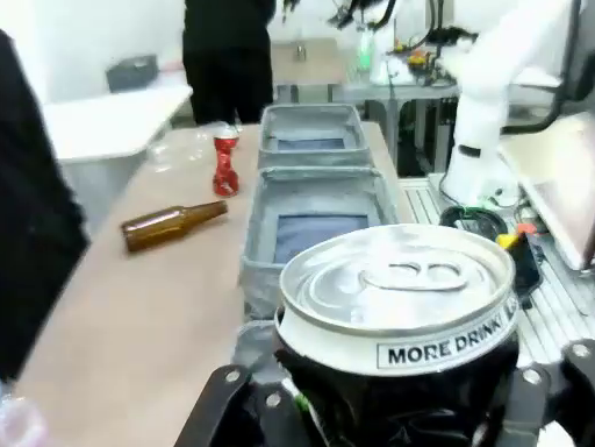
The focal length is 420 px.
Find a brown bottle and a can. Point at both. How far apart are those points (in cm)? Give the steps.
Brown bottle: at (144, 232), depth ≈ 65.9 cm
Can: at (398, 316), depth ≈ 9.4 cm
Offset in the image plane ≈ 33.0 cm
Depth offset = 65.9 − 9.4 = 56.5 cm
Distance = √(offset in the image plane² + depth offset²) = √(33.0² + 56.5²) = 65.4 cm
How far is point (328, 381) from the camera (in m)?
0.093
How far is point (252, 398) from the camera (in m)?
0.104
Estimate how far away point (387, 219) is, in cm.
65.2
